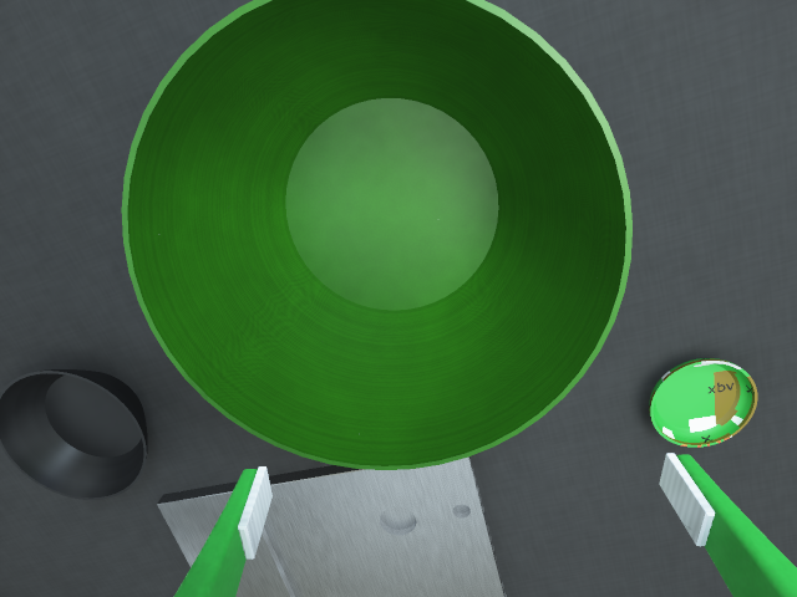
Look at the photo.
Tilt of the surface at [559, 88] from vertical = 7 deg
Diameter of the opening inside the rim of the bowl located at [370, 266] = 173 millimeters
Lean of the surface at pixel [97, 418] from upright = 90 deg
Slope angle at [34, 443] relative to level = 60 deg
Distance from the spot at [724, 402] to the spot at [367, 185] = 238 millimeters
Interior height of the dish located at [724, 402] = 9 millimeters
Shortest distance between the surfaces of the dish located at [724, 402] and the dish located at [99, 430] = 292 millimeters
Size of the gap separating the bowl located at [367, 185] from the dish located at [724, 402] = 104 millimeters
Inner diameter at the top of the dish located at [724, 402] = 54 millimeters
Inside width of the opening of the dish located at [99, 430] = 88 millimeters
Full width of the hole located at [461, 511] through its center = 11 millimeters
